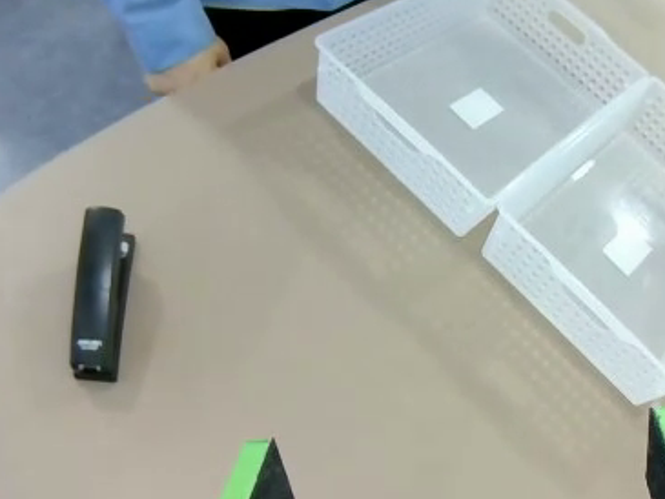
Depth reading at the spot at <653, 266> in inches? Answer in JSON.
=> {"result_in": 23.2}
Where along the depth axis is the stapler located at <101, 294>, counting from the camera in inches? Answer in JSON.
=> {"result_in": 17.2}
Which one is more in the foreground, the spot at <458, 97> or the spot at <394, 326>? Answer in JSON.
=> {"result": "spot at <394, 326>"}
Depth estimate for the spot at <512, 224>, please. I need it in inches. Answer in JSON.
=> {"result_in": 19.6}
